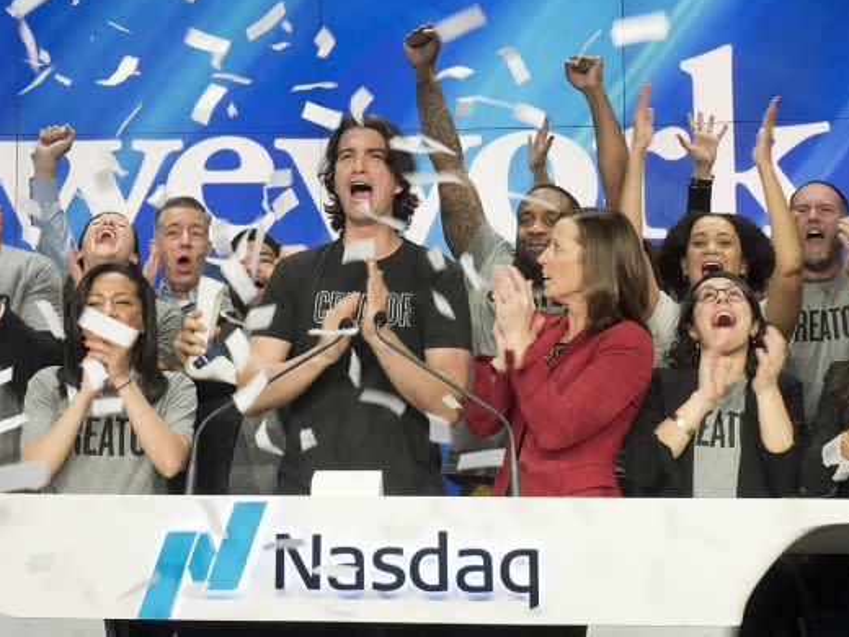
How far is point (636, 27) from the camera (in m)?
5.859
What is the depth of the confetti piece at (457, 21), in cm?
588.7
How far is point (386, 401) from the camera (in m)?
3.303
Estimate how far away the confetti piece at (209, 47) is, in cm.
595.3
